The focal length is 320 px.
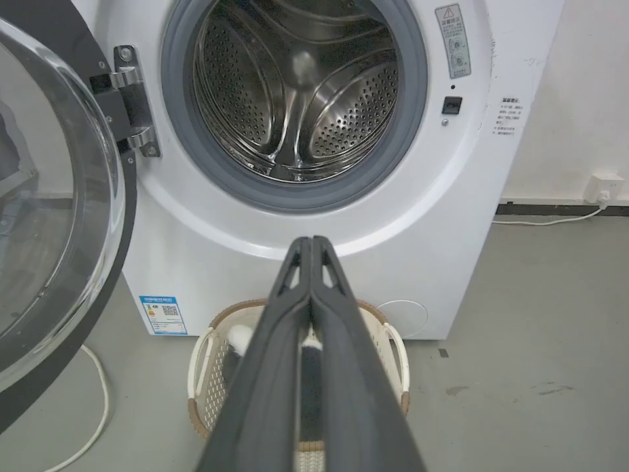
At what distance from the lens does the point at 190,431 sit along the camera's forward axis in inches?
20.98

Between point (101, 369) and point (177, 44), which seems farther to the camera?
point (101, 369)

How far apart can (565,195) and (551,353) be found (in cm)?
65.4

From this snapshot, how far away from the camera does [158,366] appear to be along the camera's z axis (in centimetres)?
63.4

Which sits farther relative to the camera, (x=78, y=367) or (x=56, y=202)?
(x=78, y=367)

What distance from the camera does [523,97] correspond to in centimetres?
37.8

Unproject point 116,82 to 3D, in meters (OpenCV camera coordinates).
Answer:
(-0.236, -0.182, 0.370)

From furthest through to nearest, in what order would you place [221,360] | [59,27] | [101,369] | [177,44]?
[101,369] → [221,360] → [177,44] → [59,27]

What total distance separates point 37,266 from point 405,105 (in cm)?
45.7

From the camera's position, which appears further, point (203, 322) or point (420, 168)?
point (203, 322)

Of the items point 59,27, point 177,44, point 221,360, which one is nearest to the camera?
point 59,27

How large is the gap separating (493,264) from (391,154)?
622 millimetres

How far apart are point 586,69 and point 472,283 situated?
0.68 m

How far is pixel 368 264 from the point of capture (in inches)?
21.00

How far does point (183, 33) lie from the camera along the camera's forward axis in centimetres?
36.7

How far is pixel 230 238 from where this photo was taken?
526mm

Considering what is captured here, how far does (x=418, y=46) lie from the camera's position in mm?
366

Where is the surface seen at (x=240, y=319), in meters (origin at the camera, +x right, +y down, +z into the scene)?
(-0.129, 0.146, 0.558)

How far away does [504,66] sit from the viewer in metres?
0.36

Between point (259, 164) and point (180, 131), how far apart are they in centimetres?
13.0

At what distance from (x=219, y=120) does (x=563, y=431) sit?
0.78 metres

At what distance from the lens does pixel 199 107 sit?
449mm

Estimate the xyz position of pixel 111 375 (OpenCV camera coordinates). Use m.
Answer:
(-0.395, 0.273, 0.617)
